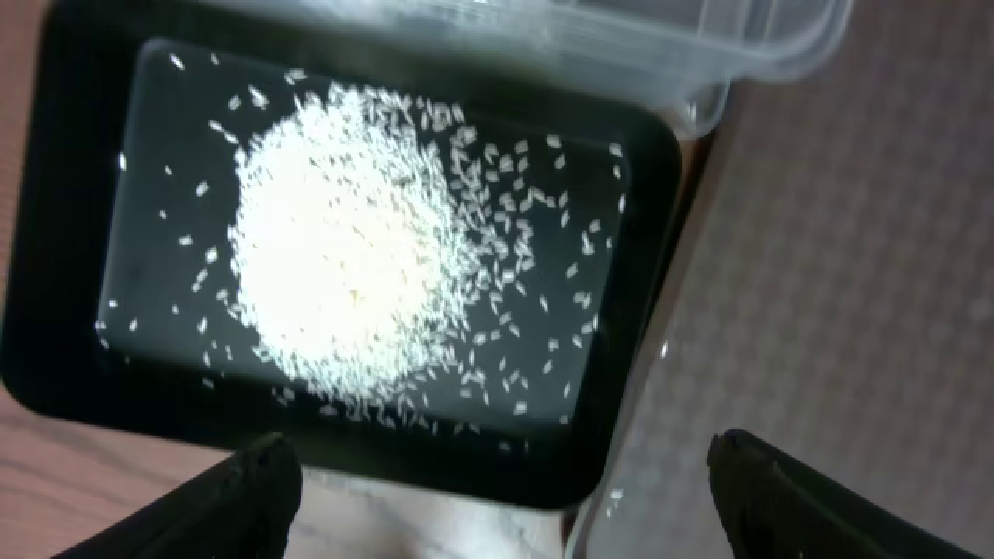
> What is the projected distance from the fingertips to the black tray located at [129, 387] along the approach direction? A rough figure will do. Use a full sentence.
The approach-axis offset between the TCP and the black tray is 133 mm.
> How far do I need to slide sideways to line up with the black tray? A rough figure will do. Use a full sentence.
The left/right displacement of the black tray relative to the tool tip is 188 mm to the left.
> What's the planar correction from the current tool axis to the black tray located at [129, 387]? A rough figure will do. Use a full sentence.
To center the black tray located at [129, 387] on the tool axis, the gripper moves 188 mm to the left and 88 mm down.
